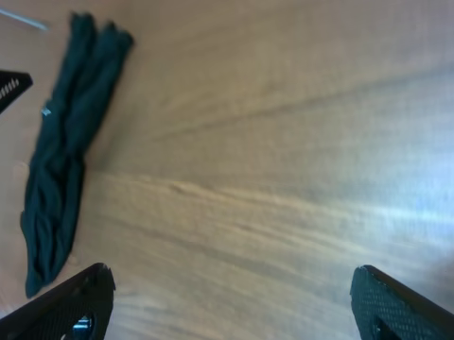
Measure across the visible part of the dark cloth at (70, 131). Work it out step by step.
Actual span: about 54.9 cm
Opposite edges: (25, 283), (101, 31)
Span in the image = sqrt((101 - 25)^2 + (283 - 31)^2) = 263 px
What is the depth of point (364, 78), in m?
0.28
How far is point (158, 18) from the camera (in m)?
0.50
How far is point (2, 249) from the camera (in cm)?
81.6
